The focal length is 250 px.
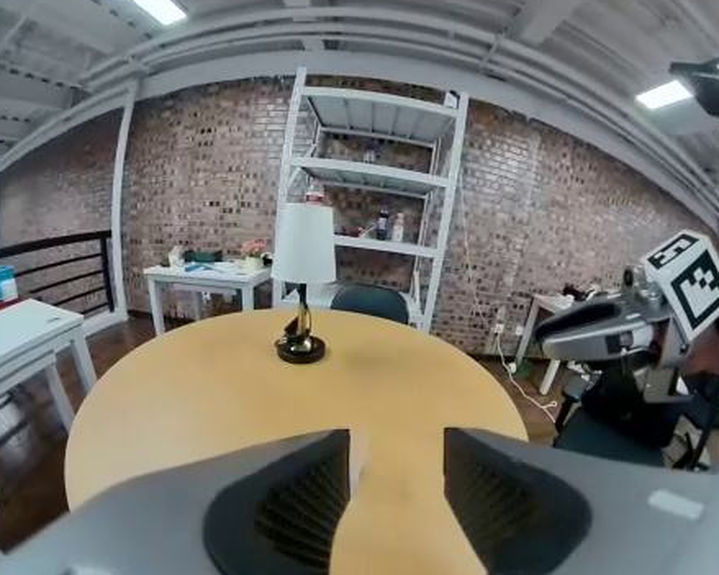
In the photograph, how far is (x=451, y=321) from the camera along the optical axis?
233.7 centimetres

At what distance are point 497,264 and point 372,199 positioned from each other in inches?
52.77

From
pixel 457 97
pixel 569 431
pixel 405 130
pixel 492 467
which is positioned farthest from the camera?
pixel 405 130

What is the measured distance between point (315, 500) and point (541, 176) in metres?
2.872

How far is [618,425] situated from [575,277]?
207.5 cm

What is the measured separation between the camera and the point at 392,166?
204.8cm

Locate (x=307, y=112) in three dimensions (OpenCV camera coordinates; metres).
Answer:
(-0.494, -1.537, 1.986)

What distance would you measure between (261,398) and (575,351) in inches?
20.90

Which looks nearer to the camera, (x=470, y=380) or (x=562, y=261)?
(x=470, y=380)

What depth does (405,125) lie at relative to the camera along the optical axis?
1675 mm

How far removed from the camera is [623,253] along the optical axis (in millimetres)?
2023

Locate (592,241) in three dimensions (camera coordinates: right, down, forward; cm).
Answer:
(255.0, -59.9, 204.3)

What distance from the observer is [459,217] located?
213.2cm

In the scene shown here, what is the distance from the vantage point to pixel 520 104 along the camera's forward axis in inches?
70.75

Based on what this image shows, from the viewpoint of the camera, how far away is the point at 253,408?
1.435 feet

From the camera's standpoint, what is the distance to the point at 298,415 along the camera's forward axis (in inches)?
17.13

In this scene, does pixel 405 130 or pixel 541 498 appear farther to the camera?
pixel 405 130

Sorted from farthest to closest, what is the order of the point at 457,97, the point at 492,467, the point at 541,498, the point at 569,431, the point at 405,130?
the point at 405,130, the point at 457,97, the point at 569,431, the point at 492,467, the point at 541,498

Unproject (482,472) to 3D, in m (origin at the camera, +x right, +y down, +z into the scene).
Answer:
(0.050, 0.078, 0.078)

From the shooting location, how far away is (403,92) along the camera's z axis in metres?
1.905

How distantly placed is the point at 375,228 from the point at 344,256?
2.127ft

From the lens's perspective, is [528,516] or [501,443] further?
[501,443]

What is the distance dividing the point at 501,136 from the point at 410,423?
258.9 cm
